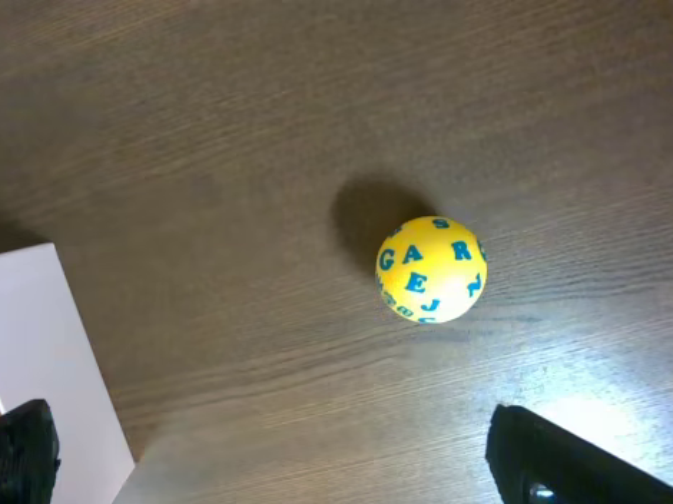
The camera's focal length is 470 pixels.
Does the ball at pixel (430, 277) measure less than 4 inches from side to side? Write 1 for yes and 0 for no.
1

